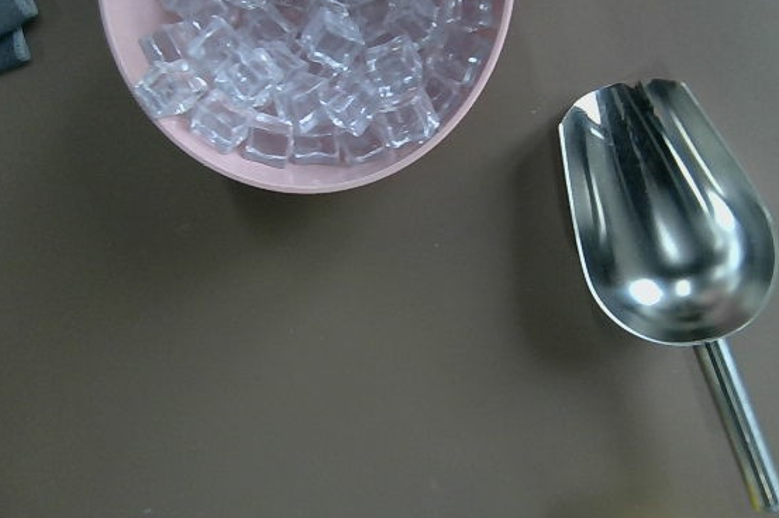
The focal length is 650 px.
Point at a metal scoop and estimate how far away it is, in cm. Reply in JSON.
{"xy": [672, 225], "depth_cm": 36.4}
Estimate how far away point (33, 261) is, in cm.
44.7
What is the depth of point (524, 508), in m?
0.417
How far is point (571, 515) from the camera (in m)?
0.413
